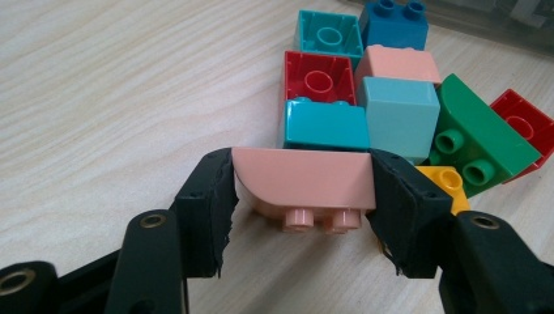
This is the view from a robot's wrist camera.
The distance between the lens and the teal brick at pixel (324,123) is 9.5cm.
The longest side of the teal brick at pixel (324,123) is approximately 2.8cm.
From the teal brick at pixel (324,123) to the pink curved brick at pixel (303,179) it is 2.2cm.
